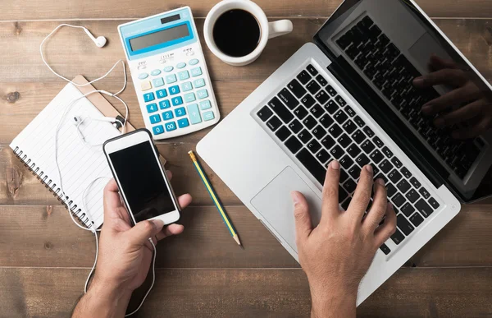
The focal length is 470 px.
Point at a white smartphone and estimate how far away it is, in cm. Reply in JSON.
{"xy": [141, 177], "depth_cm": 63.3}
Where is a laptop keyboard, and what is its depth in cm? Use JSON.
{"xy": [344, 143], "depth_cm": 63.7}
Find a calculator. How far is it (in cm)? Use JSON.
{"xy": [169, 74], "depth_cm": 64.9}
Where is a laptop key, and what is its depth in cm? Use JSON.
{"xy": [312, 165], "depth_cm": 63.7}
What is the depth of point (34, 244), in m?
0.683
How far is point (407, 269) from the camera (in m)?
0.674
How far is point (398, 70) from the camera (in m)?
0.584
